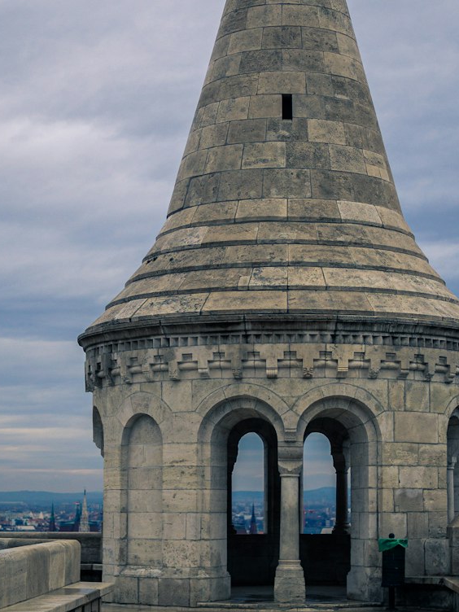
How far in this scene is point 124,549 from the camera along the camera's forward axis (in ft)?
66.8

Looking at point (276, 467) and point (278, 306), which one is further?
point (276, 467)

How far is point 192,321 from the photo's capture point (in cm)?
1951

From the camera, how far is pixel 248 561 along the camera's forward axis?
944 inches

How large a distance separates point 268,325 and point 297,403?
1219mm

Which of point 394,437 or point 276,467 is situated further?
point 276,467

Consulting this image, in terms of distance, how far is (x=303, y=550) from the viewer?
24.5 metres

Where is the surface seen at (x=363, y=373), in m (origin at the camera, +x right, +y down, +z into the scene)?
(1.98, 0.99, 19.42)

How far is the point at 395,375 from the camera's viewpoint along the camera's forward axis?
19599 millimetres

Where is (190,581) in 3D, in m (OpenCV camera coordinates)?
(-0.58, 4.05, 19.46)

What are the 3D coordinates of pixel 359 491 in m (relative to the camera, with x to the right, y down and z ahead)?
(1.97, 2.82, 19.98)

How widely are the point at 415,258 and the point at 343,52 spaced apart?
3753mm

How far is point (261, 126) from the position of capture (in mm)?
21273

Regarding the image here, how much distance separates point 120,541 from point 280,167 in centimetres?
636

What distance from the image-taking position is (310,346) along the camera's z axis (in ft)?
63.3

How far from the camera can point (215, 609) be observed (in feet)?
62.5

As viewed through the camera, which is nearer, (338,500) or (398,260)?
(398,260)

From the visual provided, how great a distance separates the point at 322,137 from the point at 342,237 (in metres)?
1.83

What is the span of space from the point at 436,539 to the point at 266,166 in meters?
6.39

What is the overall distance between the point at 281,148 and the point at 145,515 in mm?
6158

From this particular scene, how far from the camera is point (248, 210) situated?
20.8m
